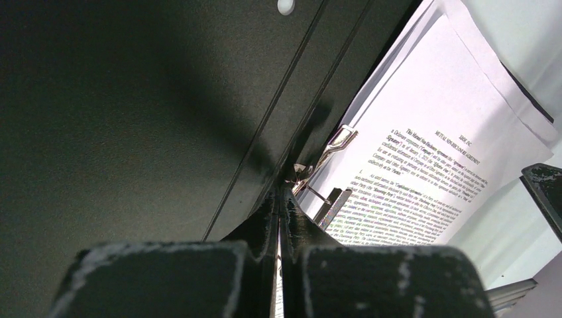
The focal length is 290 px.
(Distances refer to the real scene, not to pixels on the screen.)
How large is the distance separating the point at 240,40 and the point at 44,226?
11.5cm

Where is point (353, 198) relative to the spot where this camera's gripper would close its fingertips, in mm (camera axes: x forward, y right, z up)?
(46, 50, -8)

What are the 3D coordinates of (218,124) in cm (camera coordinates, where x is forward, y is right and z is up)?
(12.5, -2.8, 1.5)

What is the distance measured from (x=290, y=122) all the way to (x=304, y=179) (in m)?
0.035

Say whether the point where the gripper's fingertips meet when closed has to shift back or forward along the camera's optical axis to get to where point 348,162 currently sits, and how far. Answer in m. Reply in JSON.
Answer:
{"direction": "forward", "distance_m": 0.024}

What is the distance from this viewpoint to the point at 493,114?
0.675 feet

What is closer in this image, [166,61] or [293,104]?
[166,61]

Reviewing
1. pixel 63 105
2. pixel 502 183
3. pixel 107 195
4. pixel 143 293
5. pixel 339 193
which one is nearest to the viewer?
pixel 143 293

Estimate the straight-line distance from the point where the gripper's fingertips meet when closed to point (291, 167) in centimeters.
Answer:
1.7

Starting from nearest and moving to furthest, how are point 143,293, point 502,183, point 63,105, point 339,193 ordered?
point 143,293
point 63,105
point 339,193
point 502,183

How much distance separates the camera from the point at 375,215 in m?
0.218

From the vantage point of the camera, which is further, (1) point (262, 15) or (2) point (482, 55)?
(2) point (482, 55)

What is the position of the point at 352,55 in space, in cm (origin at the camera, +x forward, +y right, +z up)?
(13.3, 3.3, 4.9)

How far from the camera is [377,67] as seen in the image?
14.3 cm

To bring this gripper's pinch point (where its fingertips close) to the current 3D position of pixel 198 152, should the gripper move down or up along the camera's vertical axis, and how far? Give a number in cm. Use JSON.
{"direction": "up", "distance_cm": 2.2}

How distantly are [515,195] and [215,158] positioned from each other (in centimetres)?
33.9

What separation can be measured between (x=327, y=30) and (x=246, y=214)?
0.340 feet

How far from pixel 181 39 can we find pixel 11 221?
10.2 cm

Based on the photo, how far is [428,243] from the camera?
28.2 centimetres

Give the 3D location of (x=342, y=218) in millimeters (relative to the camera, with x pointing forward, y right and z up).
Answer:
(201, 42, -42)

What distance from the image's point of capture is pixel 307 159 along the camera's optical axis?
6.19 inches

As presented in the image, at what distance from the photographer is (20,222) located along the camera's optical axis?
117 mm

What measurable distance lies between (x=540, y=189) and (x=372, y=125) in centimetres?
14.2

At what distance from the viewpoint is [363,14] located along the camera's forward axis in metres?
0.125

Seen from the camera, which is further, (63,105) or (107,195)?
(107,195)

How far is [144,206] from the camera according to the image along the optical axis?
5.34 inches

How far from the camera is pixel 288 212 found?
0.353 ft
